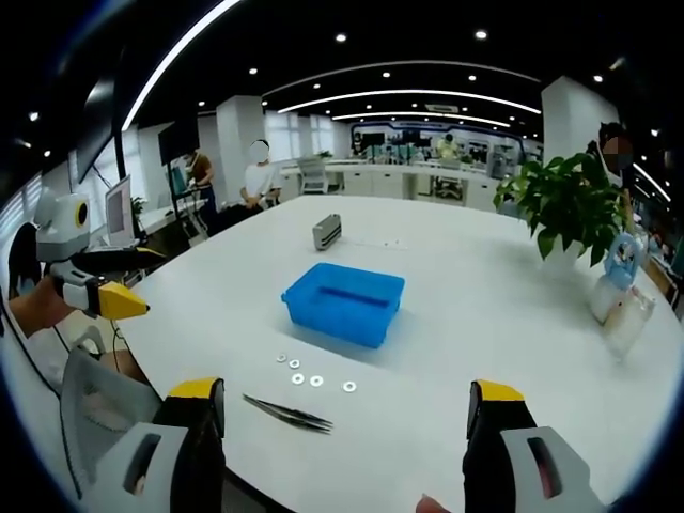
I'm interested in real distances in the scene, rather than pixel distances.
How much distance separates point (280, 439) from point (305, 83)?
4873mm

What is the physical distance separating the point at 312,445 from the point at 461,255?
0.53 metres

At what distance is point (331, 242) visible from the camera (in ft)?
2.02

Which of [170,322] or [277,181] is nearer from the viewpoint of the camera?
[170,322]

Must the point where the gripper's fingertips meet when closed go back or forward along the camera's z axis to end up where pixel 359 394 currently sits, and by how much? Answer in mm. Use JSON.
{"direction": "forward", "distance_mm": 120}

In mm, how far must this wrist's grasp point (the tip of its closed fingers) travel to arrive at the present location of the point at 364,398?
147

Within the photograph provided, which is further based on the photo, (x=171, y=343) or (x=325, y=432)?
(x=171, y=343)

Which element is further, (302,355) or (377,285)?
(377,285)

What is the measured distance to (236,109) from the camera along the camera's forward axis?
8.480 feet

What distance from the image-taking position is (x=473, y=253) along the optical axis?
0.54 m

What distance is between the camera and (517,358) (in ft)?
0.81

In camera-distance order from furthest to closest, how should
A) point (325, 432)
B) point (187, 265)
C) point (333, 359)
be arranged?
point (187, 265), point (333, 359), point (325, 432)

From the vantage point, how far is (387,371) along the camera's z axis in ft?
0.89

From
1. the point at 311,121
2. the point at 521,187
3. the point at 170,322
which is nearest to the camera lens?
the point at 170,322

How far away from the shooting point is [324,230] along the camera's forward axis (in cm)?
57.4

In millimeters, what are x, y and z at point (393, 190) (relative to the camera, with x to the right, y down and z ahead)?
(576, -954, 2481)

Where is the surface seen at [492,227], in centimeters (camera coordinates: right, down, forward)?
(55.9, -17.1, 71.2)

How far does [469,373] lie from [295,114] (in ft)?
20.17

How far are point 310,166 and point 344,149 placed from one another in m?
3.29

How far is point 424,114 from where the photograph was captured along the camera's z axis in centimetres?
428.2

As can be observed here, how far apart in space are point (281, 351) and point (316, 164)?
108.96 inches

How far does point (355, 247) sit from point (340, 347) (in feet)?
1.10

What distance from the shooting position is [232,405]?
22.6cm

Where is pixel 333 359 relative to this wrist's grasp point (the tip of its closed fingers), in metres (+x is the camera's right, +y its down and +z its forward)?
(-0.019, 0.059, 0.170)

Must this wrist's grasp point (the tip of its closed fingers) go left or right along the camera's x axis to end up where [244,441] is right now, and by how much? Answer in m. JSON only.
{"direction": "left", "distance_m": 0.119}

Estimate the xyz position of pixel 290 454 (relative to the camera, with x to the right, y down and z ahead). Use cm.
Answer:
(-5.8, 19.5, 17.7)

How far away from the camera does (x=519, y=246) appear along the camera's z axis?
0.56 m
